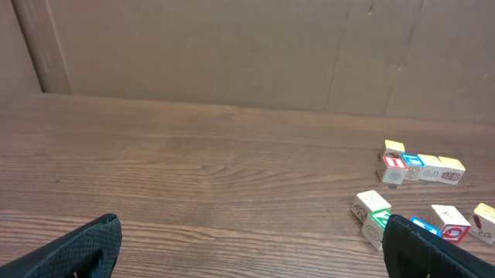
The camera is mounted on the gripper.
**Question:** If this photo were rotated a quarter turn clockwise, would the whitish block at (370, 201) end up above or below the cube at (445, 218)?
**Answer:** Above.

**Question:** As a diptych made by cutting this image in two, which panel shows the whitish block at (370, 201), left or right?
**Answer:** Right.

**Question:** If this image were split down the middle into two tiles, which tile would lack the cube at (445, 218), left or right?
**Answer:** Left.

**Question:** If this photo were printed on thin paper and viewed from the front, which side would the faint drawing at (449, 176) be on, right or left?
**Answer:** Right.

